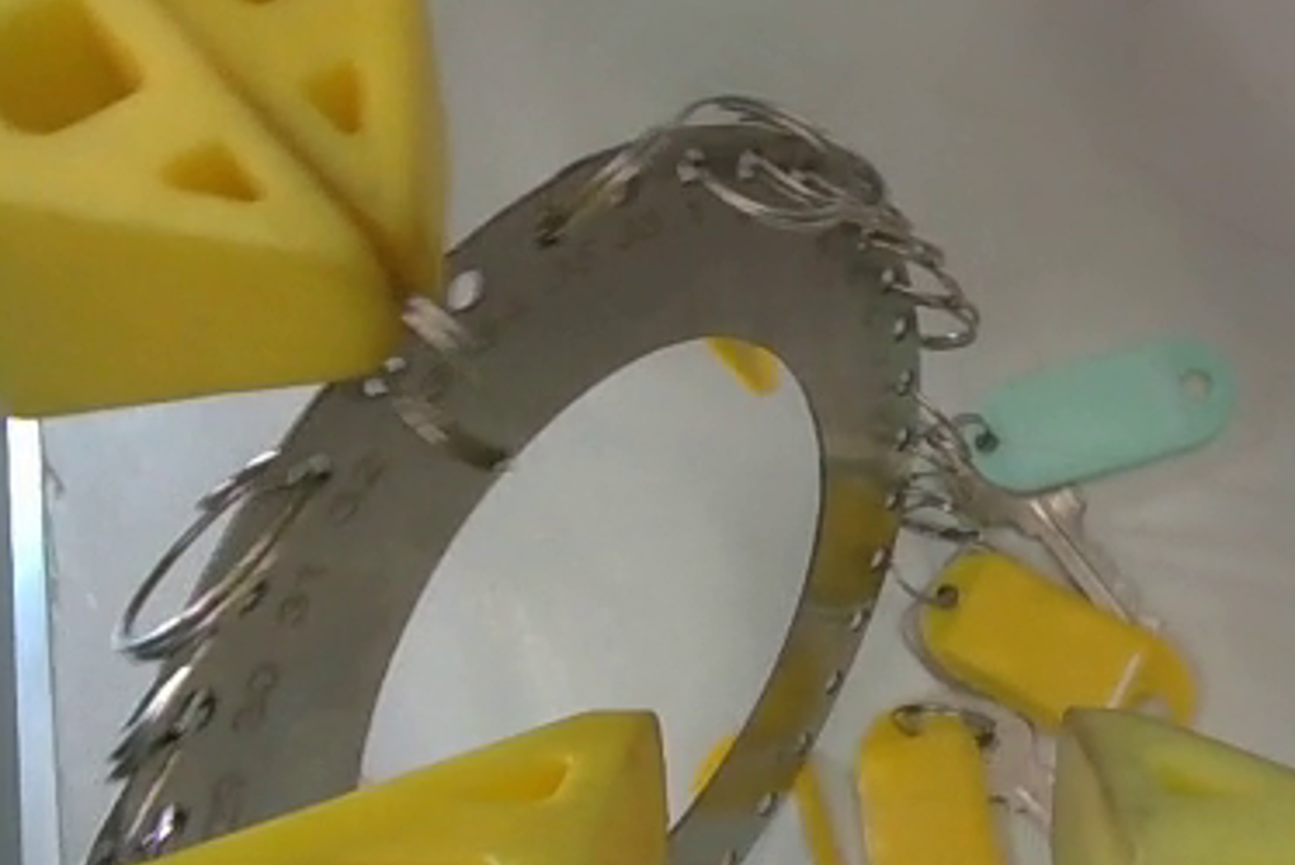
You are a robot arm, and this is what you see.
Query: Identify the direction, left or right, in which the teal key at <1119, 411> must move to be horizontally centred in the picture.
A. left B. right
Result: A
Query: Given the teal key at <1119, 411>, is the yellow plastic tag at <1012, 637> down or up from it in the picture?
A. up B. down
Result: B
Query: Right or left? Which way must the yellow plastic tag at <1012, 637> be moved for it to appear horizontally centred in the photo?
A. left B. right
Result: A
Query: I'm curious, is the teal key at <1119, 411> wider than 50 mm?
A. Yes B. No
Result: B
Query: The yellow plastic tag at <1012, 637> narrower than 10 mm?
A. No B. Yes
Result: A
